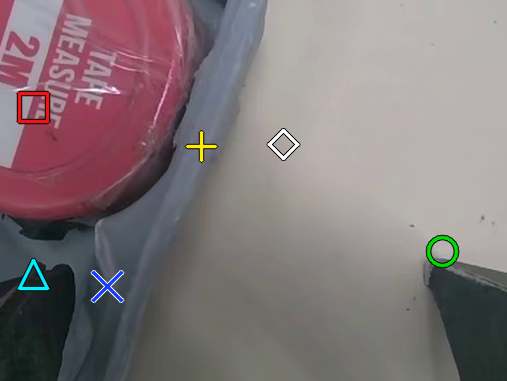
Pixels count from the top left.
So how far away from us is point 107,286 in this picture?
8.9 cm

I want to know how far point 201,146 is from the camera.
9.0 cm

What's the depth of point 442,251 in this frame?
10.2 cm

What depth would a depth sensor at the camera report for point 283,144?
10.5 cm

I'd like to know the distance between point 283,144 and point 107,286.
4.4 cm

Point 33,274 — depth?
8.3 cm

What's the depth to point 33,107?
8.4 cm

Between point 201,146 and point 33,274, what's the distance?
3.5 cm

